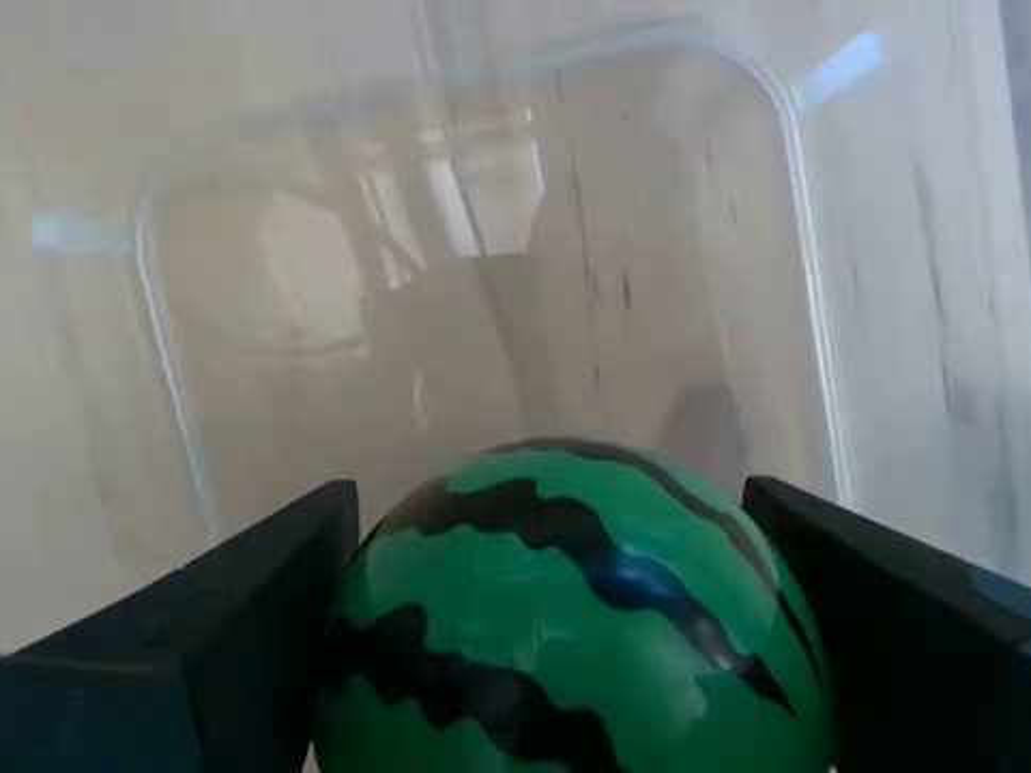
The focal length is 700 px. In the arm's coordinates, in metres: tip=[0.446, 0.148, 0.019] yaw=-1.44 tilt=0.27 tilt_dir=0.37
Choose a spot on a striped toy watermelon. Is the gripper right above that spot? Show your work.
Striped toy watermelon: pixel (572, 634)
Going straight down, the gripper lands at: (559, 509)
Error right in the picture: about 0.000 m
Error up in the picture: about 0.000 m
Picture right, in the arm's axes = (cos(yaw), sin(yaw)) = (cos(-1.44), sin(-1.44)) = (0.130, -0.991)
Picture up, in the arm's axes = (-sin(yaw), cos(yaw)) = (0.991, 0.130)
Move = error right * picture right + error up * picture up = 0.000 * (0.130, -0.991) + 0.000 * (0.991, 0.130) = (0.000, 0.000) m
Goal = tip + move = (0.446, 0.148) + (0.000, 0.000) = (0.446, 0.148) m
Length of the move = sqrt(0.000^2 + 0.000^2) = 0.000 m
Lined up (within 0.02 m)? 0.000 < 0.02, so yes
